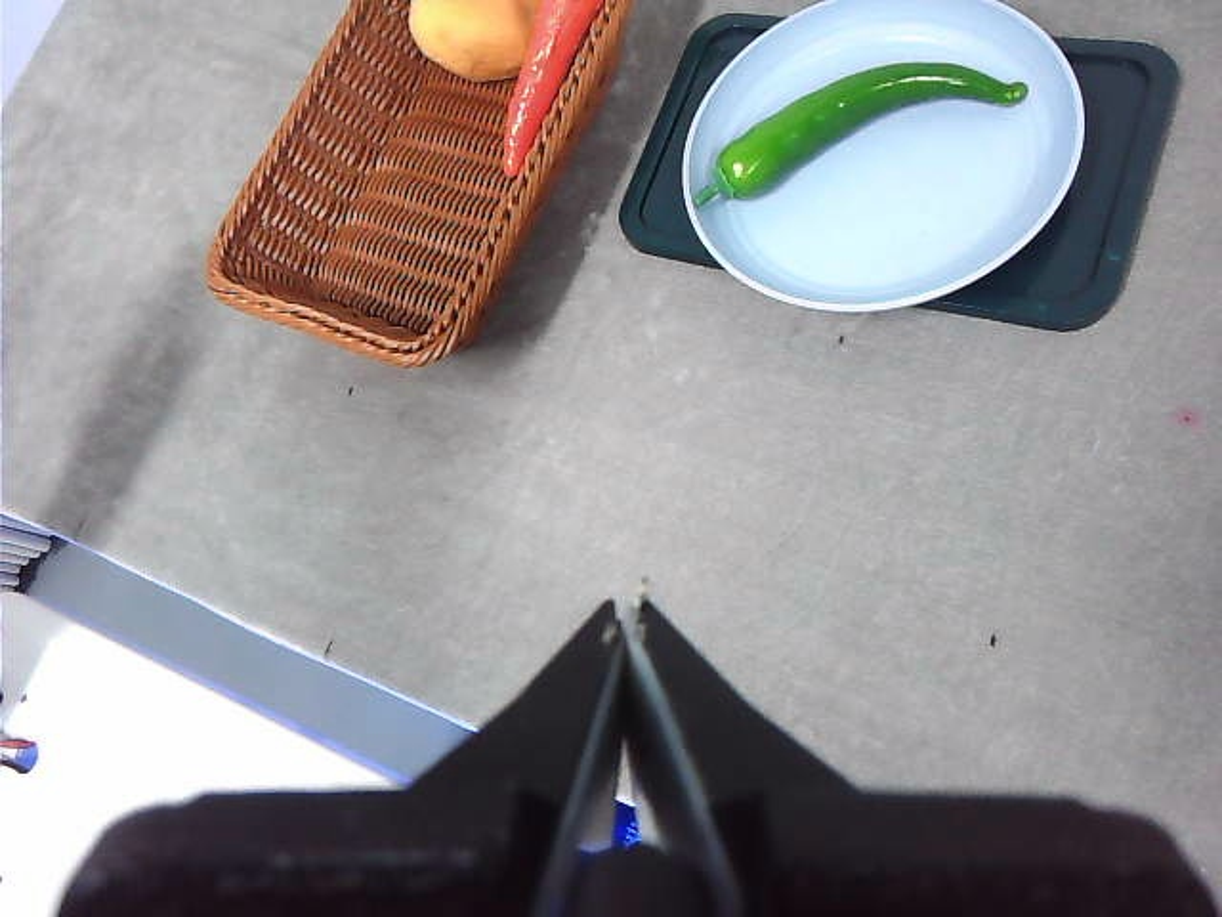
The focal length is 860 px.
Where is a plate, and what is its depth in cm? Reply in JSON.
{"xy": [902, 214], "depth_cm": 45.2}
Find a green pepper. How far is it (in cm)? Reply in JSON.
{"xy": [757, 161], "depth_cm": 45.9}
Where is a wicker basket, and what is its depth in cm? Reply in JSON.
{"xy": [371, 234], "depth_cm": 56.2}
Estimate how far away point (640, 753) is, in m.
0.110
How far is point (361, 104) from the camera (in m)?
0.567
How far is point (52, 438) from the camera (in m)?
0.608
